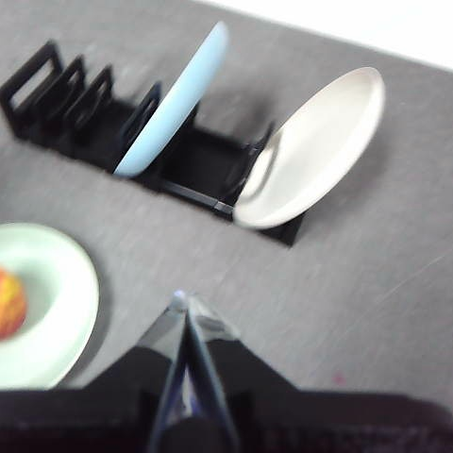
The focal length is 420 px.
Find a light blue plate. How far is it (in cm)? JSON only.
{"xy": [185, 93], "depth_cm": 39.5}
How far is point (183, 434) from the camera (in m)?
0.088
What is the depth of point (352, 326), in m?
0.455
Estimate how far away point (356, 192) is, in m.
0.548
